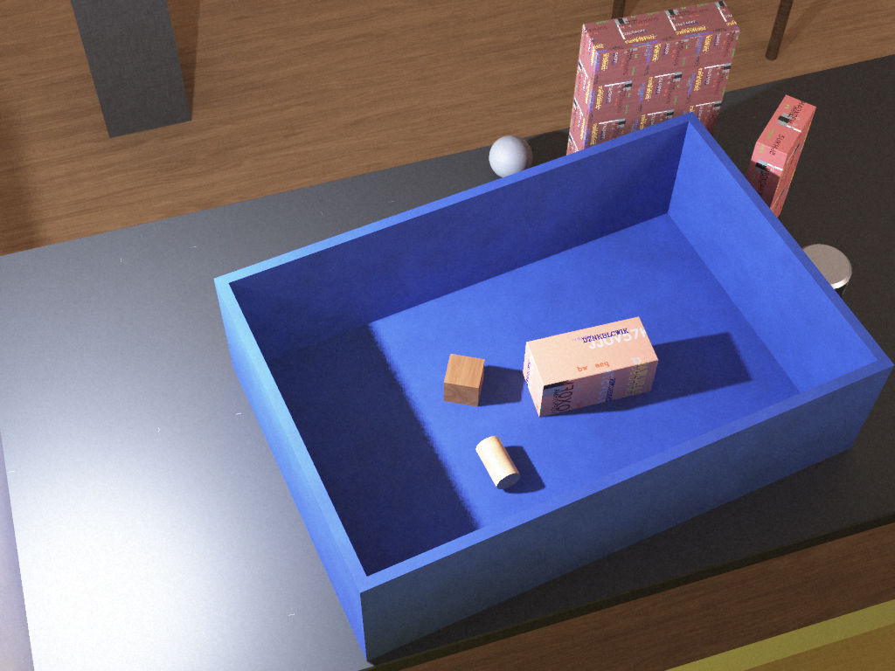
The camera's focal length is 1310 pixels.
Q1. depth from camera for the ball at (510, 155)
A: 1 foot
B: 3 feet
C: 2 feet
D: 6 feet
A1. D

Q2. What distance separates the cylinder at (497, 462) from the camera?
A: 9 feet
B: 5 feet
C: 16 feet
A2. B

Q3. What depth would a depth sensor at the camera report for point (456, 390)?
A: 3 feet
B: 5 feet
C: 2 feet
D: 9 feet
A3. B

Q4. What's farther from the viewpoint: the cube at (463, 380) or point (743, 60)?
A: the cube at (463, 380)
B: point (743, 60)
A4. B

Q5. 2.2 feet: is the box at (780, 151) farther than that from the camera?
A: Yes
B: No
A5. A

